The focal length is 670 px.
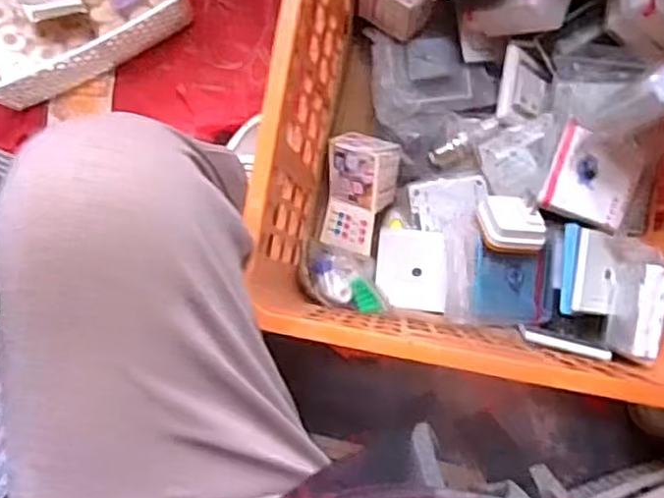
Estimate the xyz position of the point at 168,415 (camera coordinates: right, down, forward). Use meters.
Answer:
(-0.090, 0.092, 0.374)

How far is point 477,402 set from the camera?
77.5cm

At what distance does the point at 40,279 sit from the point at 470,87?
0.552 meters

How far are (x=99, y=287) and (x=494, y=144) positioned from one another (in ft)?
1.663

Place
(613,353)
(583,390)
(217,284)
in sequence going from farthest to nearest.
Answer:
(613,353) → (583,390) → (217,284)

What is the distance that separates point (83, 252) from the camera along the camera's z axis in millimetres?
336

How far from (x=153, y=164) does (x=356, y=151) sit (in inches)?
14.49

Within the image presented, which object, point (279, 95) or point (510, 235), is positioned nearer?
point (279, 95)

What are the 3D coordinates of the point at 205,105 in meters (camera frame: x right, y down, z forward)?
(-0.155, -0.177, 0.834)

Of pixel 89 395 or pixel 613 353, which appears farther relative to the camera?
pixel 613 353

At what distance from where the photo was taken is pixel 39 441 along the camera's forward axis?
36.0 centimetres

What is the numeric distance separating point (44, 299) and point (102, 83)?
0.590 metres

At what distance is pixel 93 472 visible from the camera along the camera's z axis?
0.365 meters

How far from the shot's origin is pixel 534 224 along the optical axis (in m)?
0.697

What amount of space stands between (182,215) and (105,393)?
0.336 feet

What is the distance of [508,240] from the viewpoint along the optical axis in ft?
2.291

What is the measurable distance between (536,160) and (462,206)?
94mm

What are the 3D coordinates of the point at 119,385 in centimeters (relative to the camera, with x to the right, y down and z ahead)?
(-11.3, 7.3, 36.0)

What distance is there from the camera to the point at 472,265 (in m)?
0.721

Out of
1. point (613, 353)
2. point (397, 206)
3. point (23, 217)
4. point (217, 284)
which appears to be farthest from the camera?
point (397, 206)

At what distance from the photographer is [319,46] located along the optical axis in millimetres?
640

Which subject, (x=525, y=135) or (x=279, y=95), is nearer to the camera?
(x=279, y=95)

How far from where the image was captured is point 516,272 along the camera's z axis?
0.727m
